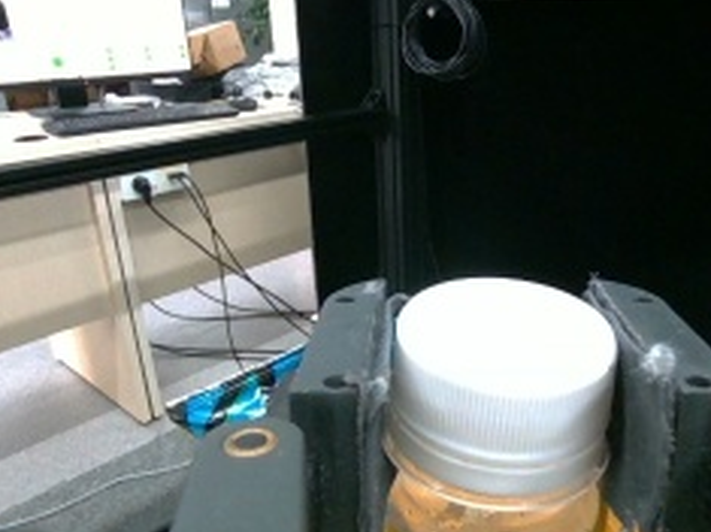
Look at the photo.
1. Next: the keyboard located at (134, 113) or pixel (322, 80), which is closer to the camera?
Going with pixel (322, 80).
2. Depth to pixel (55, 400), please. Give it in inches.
Its depth is about 74.8 in.
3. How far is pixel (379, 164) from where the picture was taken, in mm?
Depth: 1478 mm.
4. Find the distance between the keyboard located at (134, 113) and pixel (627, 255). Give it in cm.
Best guess: 123.2 cm.
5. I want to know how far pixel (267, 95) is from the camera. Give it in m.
I'd say 1.896 m.
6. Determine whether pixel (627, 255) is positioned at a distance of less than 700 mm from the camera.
Nope
